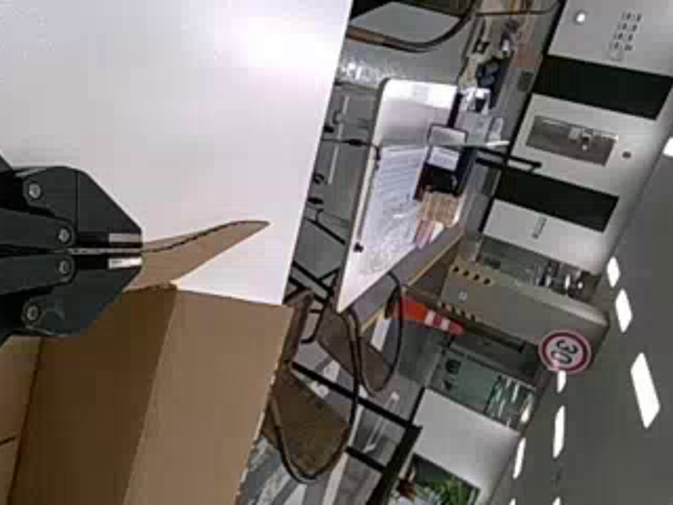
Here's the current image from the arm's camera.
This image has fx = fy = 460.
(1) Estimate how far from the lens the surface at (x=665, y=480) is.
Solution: approximately 3.75 m
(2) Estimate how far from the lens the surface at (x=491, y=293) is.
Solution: approximately 8.11 m
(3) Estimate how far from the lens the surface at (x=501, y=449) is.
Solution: approximately 10.72 m
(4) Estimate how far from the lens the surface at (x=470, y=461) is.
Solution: approximately 10.85 m
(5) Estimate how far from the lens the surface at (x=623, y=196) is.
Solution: approximately 9.12 m
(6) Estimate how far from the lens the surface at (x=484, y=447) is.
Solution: approximately 10.81 m
